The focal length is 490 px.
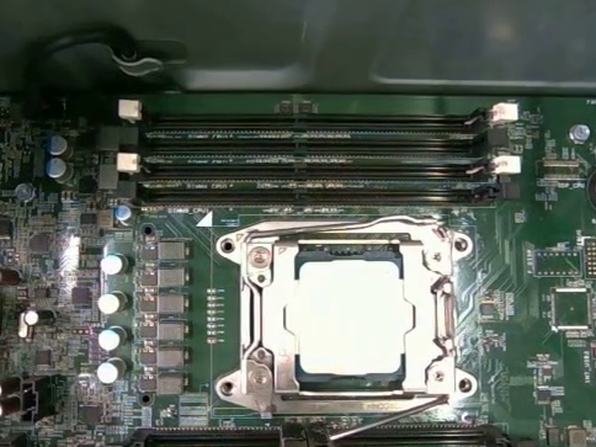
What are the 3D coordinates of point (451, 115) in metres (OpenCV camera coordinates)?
(0.062, -0.044, 0.204)

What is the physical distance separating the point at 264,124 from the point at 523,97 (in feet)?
0.361

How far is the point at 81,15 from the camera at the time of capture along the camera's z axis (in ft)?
0.491

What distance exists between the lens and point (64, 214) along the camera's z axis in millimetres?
190

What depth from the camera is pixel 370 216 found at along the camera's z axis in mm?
199

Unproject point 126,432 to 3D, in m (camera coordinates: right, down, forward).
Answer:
(-0.067, 0.081, 0.182)

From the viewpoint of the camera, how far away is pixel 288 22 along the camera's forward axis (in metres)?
0.158

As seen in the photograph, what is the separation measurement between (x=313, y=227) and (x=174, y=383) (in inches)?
3.17

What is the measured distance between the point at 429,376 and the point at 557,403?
0.056 meters

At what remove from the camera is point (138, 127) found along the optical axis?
0.600 ft

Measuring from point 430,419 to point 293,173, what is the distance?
0.365 ft

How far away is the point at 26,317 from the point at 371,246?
0.438 feet

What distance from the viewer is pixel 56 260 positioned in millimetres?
188

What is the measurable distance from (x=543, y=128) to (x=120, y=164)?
172 mm

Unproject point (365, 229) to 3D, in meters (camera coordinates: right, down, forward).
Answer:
(0.027, 0.003, 0.197)

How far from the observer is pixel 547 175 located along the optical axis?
0.685 feet

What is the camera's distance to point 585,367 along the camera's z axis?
7.89 inches

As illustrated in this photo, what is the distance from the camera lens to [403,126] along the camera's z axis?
7.97 inches
